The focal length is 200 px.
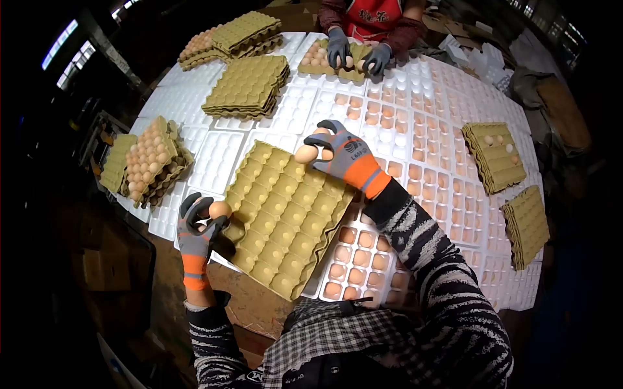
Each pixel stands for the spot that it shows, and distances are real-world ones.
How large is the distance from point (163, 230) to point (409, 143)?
99.8 centimetres

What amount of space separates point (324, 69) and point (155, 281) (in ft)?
7.102

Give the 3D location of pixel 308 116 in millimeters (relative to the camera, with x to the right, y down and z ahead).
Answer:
(-41, -274, 686)

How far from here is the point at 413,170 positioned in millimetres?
637

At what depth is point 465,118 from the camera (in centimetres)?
68.2

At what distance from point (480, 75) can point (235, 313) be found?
2915 mm

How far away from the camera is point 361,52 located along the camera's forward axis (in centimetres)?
74.0

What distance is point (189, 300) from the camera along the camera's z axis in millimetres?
276

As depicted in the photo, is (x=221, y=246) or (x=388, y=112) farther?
(x=388, y=112)

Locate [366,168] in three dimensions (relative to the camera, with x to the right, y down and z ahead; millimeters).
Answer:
(79, -41, 338)

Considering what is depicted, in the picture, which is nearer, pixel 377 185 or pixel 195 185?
pixel 377 185

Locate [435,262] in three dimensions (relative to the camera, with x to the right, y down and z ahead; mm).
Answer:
(212, 129, 307)

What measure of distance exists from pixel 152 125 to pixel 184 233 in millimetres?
604

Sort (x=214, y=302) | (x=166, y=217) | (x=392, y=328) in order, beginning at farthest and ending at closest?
1. (x=166, y=217)
2. (x=214, y=302)
3. (x=392, y=328)

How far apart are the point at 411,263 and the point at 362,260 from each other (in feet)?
0.815

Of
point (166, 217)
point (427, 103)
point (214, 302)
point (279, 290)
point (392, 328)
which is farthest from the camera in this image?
point (427, 103)

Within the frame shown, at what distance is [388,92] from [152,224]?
1136mm

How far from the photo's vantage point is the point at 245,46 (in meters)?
0.686

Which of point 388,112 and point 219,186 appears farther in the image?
point 388,112

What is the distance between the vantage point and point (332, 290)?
558mm

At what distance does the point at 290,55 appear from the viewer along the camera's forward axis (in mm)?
806

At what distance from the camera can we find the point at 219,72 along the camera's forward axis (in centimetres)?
79.6

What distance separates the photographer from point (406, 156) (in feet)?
2.064
